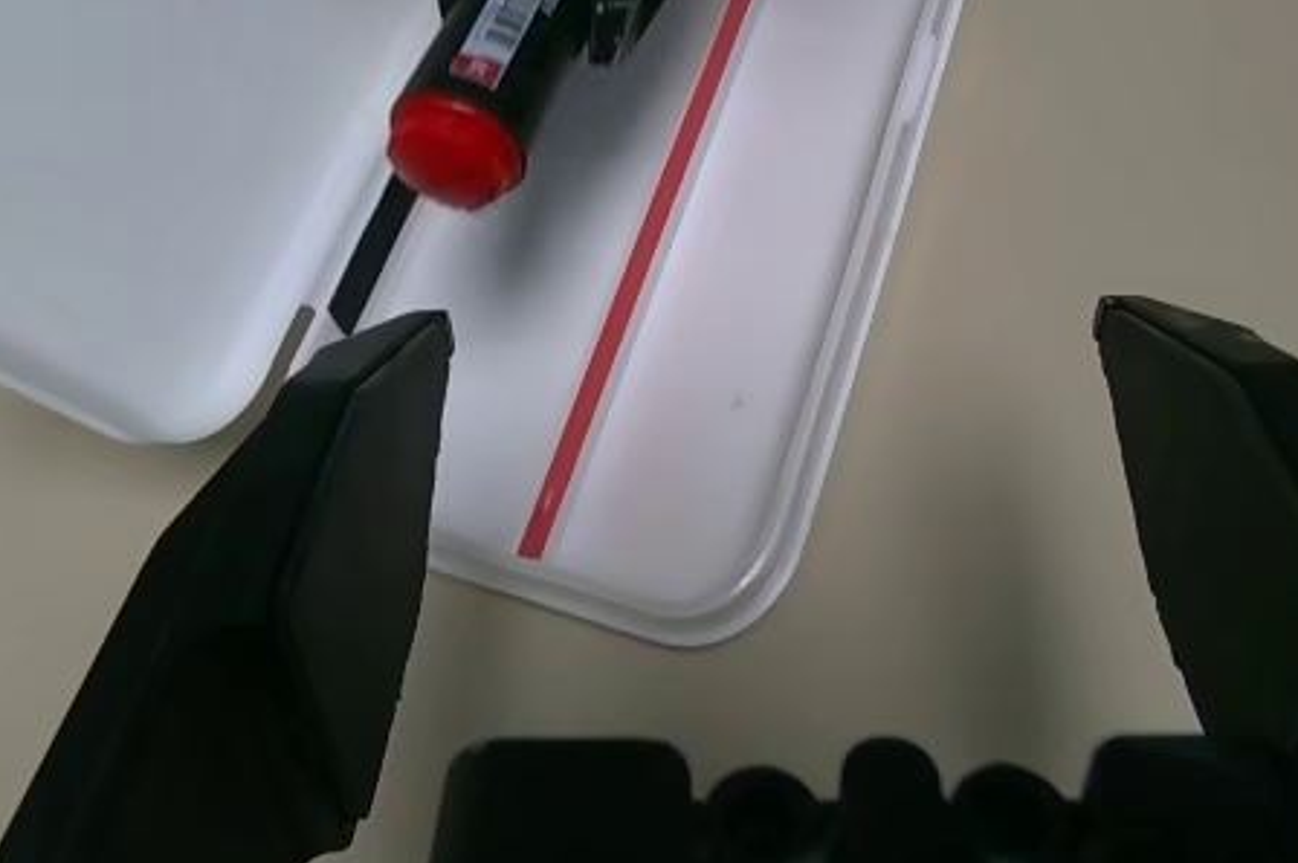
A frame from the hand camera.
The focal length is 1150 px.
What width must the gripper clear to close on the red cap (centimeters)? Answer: 1.7
